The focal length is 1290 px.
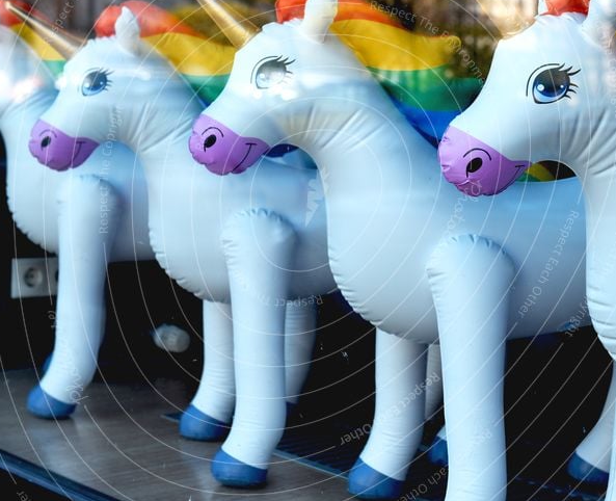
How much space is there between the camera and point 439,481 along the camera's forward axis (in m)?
2.81

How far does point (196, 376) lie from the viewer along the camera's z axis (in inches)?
131

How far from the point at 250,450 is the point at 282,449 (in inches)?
6.1

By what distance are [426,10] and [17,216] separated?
5.23 ft

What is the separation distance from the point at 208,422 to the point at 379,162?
0.94 m

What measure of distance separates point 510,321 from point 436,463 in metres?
0.48

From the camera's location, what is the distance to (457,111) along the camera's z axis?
2579 mm

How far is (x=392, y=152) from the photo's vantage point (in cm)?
260

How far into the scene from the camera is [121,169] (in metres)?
3.37

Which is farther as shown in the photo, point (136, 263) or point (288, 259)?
point (136, 263)

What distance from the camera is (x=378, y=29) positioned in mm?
2608

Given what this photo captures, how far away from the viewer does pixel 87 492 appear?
117 inches

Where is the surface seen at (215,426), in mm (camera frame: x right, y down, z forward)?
(-228, 434, 3192)

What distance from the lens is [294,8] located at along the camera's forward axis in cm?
267

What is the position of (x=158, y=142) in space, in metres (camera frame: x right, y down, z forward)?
(-0.36, -0.26, 3.11)

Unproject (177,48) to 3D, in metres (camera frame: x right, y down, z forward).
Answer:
(-0.31, -0.48, 3.04)

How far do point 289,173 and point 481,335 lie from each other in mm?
696

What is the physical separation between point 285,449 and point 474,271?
2.62 feet

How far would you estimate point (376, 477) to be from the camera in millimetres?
2777

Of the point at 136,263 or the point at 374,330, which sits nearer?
the point at 374,330

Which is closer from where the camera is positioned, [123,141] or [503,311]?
[503,311]
